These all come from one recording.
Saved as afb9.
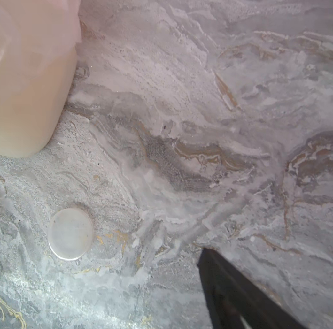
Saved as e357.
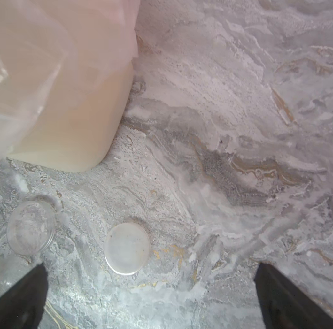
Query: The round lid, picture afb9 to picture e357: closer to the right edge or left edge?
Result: right edge
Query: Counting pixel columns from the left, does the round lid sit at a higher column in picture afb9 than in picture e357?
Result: no
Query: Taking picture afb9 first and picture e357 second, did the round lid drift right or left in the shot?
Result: right
